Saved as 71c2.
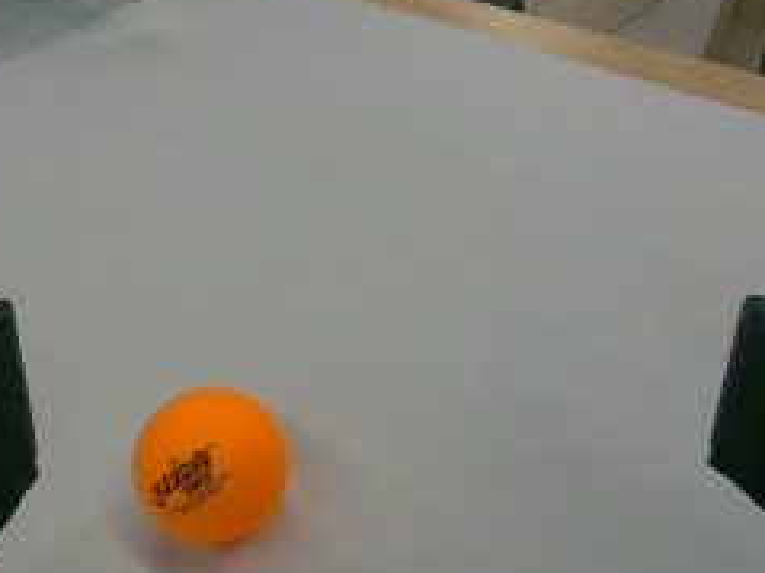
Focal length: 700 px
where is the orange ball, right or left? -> left
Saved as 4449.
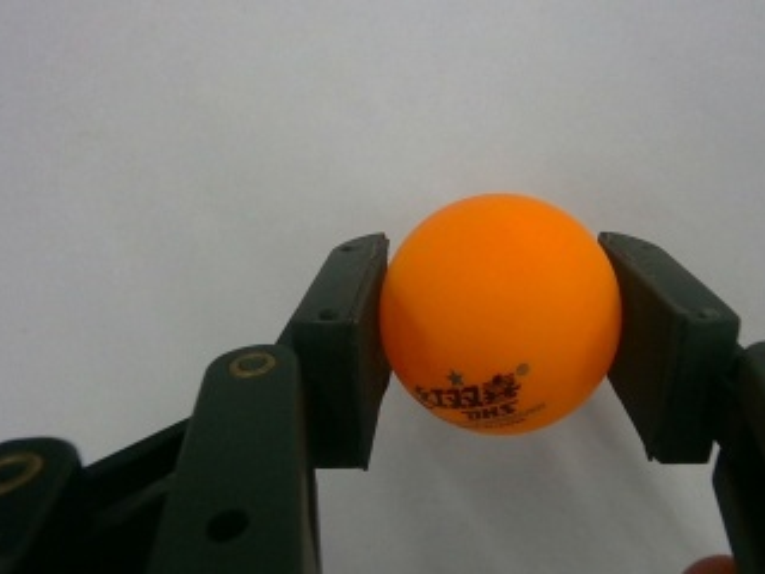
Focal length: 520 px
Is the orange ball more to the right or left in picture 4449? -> right
